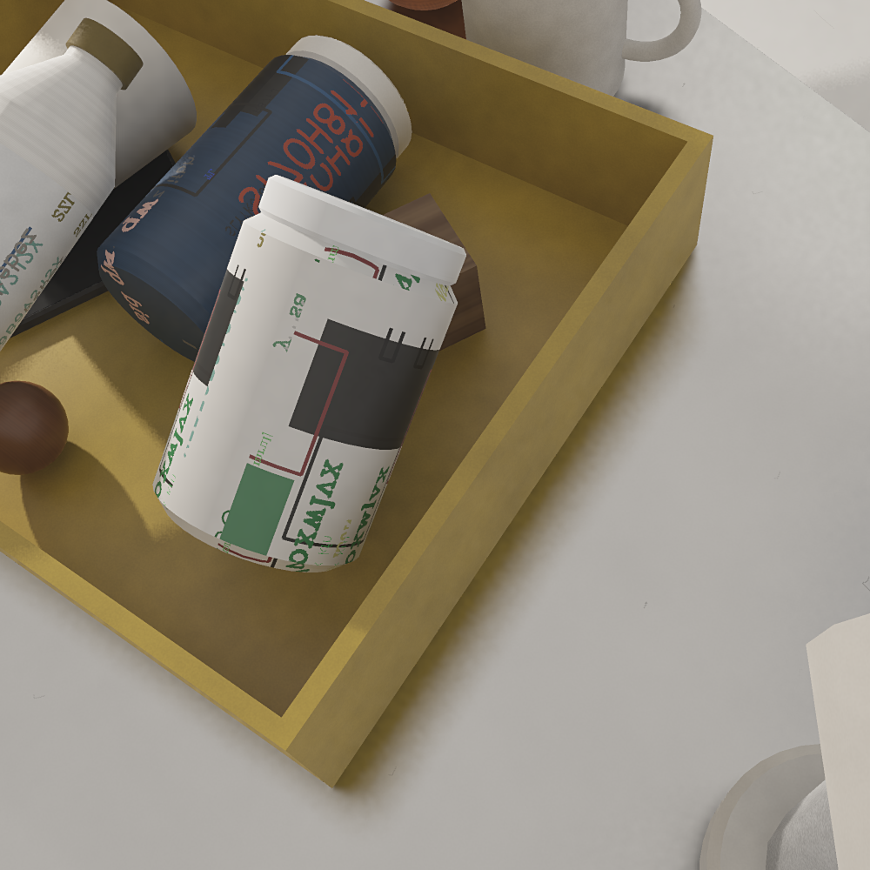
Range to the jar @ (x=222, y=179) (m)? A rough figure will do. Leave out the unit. 0.47
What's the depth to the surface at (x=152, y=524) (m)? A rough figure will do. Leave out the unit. 0.48
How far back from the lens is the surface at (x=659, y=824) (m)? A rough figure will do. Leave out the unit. 0.40
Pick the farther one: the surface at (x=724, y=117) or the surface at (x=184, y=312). surface at (x=724, y=117)
